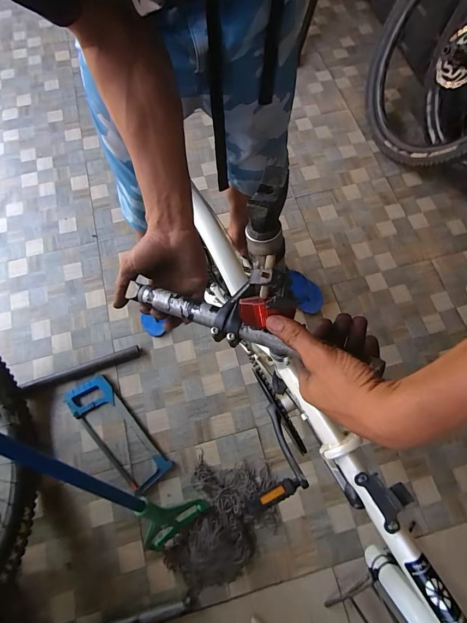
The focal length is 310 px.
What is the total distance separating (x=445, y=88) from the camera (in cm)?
108.7

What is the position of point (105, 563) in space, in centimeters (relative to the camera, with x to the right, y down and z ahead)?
(-35.6, 70.3, 85.4)

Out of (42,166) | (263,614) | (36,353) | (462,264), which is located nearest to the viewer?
(263,614)

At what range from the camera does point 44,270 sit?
3.725 feet

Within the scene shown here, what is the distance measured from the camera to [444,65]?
1062mm

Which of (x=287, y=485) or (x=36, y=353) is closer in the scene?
(x=287, y=485)

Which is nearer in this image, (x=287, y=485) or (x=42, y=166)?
(x=287, y=485)

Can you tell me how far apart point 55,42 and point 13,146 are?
63.4 cm

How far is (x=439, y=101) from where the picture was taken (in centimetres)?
117.2

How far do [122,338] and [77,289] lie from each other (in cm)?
26.3

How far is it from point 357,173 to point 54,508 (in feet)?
5.192

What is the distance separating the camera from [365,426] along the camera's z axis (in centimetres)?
22.5

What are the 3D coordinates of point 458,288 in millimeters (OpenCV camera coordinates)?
(804, -81, 1095)

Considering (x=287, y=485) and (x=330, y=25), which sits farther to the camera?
(x=330, y=25)

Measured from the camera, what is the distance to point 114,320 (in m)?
1.059

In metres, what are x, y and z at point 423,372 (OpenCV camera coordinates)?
(0.133, 0.043, 0.215)

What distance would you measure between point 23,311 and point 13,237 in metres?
0.316

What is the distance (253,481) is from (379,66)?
63.40 inches

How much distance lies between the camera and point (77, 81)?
142.5 centimetres

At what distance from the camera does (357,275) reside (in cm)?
112.6

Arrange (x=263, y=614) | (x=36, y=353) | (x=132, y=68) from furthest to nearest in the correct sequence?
(x=36, y=353), (x=263, y=614), (x=132, y=68)

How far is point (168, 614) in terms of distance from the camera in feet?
2.633

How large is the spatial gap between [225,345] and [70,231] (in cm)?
73.9
